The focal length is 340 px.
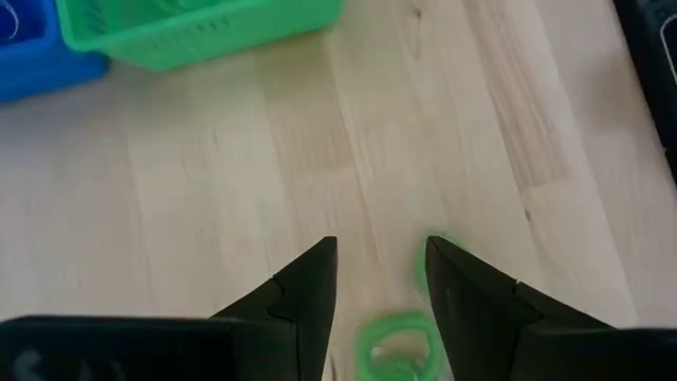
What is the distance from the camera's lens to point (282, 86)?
220 mm

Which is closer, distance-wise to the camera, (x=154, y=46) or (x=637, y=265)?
(x=154, y=46)

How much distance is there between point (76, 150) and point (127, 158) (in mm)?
34

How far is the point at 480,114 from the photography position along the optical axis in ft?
0.714

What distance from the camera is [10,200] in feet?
0.711

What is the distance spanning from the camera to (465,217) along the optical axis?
0.698ft

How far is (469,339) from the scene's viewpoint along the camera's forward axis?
0.074 metres

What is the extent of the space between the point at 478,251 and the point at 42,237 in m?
0.274

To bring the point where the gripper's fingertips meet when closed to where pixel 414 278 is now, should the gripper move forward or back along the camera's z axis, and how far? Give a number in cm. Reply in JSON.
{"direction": "forward", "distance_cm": 10.0}

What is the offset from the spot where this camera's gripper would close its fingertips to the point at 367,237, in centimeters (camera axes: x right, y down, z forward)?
(0.6, 0.8, 10.2)

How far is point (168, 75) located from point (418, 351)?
23.3 centimetres

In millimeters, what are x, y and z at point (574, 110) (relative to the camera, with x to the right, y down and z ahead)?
(150, -54, 218)

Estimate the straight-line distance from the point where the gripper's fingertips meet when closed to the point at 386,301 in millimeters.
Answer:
111

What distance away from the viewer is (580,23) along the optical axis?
0.223 meters

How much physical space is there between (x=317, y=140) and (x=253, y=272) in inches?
3.60

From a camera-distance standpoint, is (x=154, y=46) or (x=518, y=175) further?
(x=518, y=175)

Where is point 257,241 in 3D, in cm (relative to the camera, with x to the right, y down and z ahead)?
(-5.2, 3.0, 21.2)

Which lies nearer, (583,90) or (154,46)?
(154,46)

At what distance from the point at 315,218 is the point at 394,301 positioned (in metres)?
0.069

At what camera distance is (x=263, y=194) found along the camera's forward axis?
21.4 centimetres

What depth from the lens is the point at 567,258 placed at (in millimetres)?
210

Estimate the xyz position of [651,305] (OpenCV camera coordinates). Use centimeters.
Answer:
(19.0, 6.8, 20.8)

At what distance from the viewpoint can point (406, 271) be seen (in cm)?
21.0

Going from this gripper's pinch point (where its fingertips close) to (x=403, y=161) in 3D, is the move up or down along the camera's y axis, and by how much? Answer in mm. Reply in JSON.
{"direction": "up", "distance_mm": 39}

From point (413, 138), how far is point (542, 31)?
0.368 feet
